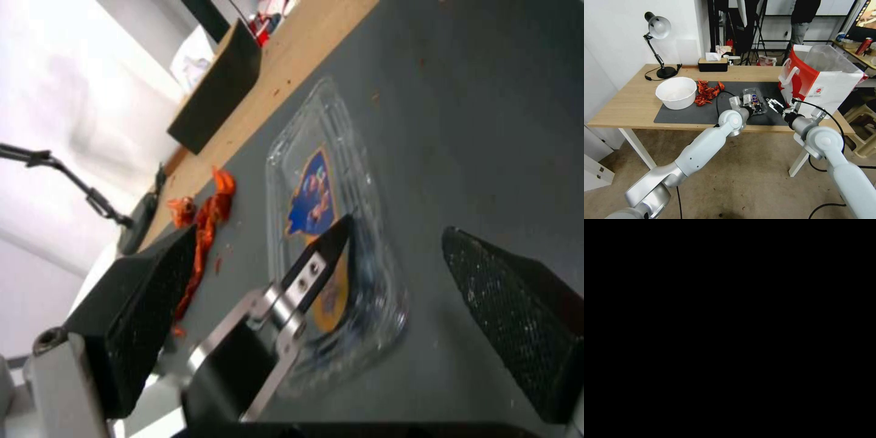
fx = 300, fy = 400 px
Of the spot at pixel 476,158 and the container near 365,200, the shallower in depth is the spot at pixel 476,158.
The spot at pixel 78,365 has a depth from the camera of 6 cm.
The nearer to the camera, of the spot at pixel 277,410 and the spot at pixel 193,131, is the spot at pixel 277,410.
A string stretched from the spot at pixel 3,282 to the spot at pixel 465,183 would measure 138 cm.
